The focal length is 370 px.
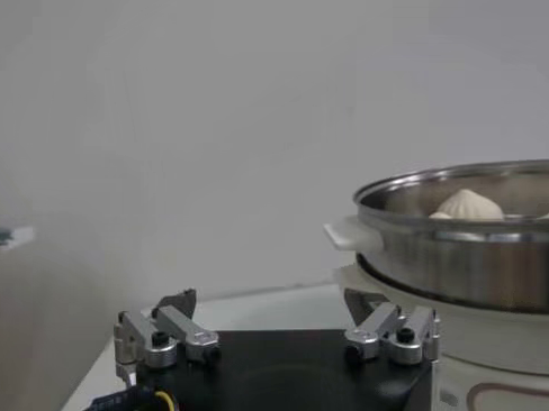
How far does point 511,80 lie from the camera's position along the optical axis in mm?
672

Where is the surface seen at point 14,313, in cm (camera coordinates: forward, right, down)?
(72.4, -53.9, 22.4)

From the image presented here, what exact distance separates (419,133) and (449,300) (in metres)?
0.443

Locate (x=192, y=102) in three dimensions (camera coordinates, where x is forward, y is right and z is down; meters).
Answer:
(0.660, -0.148, -0.185)

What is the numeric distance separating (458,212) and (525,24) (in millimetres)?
427

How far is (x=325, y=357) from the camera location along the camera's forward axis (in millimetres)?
157

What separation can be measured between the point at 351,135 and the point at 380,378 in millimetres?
581

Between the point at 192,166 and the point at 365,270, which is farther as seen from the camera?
the point at 192,166

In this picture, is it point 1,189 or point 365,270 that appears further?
point 1,189

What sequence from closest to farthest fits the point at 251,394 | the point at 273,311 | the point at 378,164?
the point at 251,394 < the point at 273,311 < the point at 378,164

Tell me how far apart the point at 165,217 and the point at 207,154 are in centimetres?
14.6

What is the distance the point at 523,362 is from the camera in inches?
11.81

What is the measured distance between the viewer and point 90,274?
715 millimetres

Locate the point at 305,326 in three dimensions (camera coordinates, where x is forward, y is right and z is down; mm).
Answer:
(586, 48, 191)

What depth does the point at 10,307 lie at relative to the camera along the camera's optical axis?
72.1cm

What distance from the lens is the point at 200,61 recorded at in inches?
25.47

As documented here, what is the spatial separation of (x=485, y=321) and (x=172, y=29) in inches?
24.61

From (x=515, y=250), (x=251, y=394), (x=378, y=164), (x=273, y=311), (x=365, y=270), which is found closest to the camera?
(x=251, y=394)

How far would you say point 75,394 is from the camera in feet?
1.584

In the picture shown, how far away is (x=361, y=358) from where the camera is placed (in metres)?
0.156

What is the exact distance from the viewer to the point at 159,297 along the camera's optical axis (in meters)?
0.730

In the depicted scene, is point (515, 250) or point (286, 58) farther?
point (286, 58)

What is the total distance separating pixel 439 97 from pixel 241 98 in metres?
0.352
